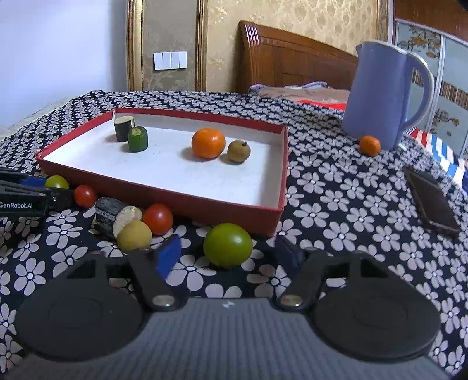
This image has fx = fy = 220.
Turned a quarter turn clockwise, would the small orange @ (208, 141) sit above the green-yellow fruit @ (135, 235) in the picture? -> no
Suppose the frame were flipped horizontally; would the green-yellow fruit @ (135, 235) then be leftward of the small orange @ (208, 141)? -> no
